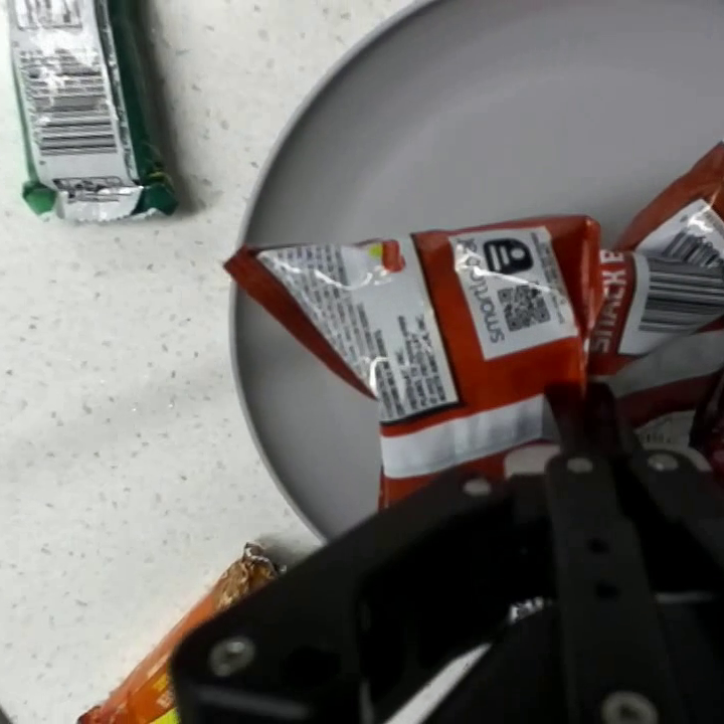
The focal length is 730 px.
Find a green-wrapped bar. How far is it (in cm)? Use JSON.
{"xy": [98, 174], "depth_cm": 24.3}
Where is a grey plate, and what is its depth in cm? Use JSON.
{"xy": [513, 109], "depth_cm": 26.7}
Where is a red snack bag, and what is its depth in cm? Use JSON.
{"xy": [687, 288], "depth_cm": 16.6}
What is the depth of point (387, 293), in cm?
16.2
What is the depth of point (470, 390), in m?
0.163
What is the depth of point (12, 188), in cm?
26.4
